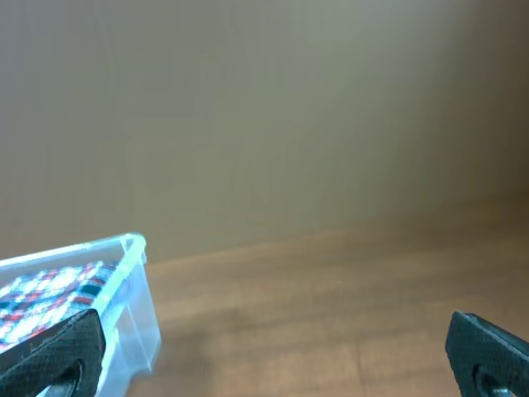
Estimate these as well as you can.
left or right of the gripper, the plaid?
It's left for the plaid.

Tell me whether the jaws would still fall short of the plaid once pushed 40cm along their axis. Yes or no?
no

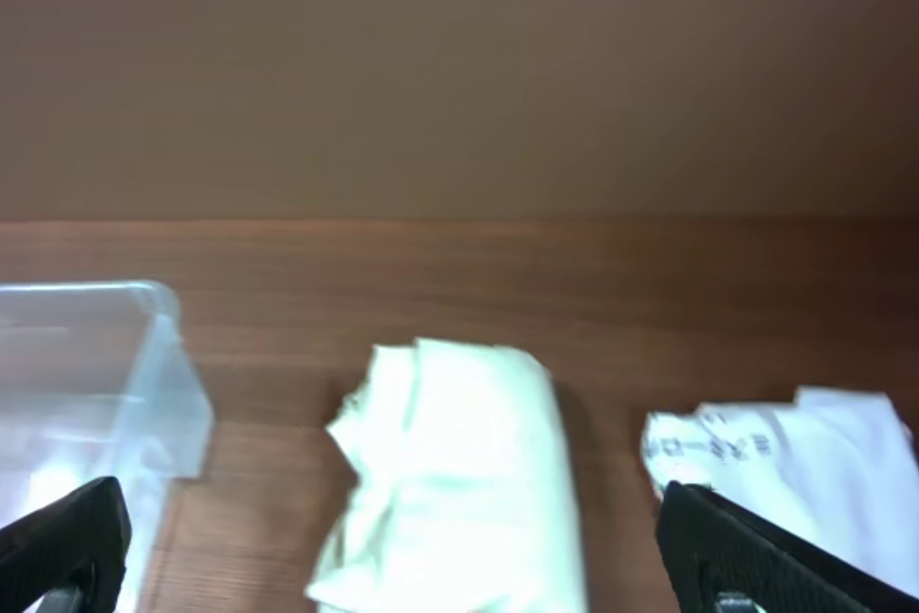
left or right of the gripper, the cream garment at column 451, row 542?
It's right for the cream garment at column 451, row 542.

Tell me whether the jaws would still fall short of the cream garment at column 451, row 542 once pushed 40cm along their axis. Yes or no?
no

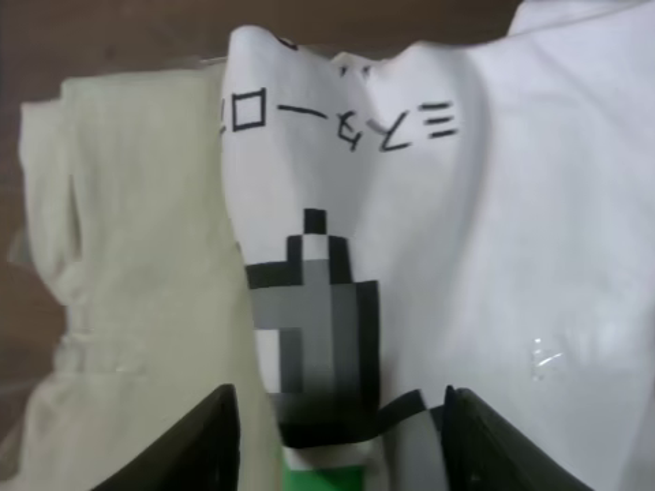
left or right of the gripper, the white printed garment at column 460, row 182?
It's right for the white printed garment at column 460, row 182.

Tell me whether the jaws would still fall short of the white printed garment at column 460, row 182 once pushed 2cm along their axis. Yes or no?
yes

